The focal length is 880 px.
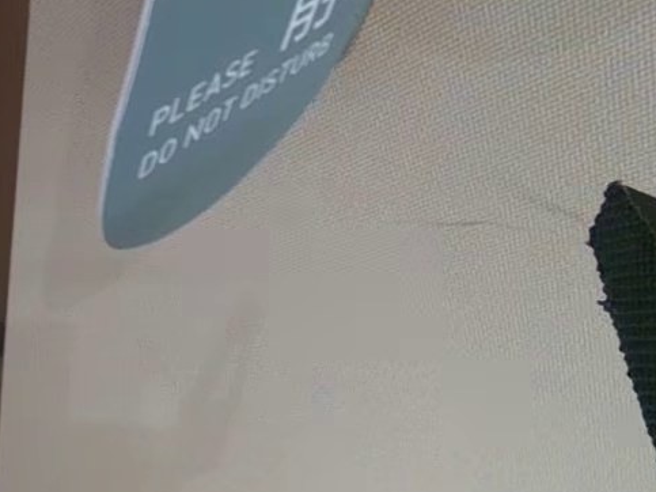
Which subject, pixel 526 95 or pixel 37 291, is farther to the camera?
pixel 37 291

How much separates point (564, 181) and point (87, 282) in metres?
0.206

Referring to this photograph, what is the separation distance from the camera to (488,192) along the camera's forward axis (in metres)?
0.266

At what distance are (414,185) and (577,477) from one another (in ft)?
0.417

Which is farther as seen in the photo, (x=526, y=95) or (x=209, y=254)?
(x=209, y=254)

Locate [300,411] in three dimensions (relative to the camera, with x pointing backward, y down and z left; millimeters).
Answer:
(-369, 69, 13)

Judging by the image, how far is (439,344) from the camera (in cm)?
31.1

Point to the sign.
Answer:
[250, 10]

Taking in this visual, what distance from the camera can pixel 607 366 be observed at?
0.935ft

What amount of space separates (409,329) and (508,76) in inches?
4.10

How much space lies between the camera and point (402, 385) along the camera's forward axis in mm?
332

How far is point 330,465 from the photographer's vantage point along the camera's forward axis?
38.6 centimetres

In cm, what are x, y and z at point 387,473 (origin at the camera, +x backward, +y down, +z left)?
(-37.2, 9.4, -2.3)

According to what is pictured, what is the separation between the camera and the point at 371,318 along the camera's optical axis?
1.038 feet

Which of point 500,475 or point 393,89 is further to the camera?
point 500,475

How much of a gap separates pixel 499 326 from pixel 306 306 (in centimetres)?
7.0

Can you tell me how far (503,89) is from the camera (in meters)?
0.244

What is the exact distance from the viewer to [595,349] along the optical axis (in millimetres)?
284
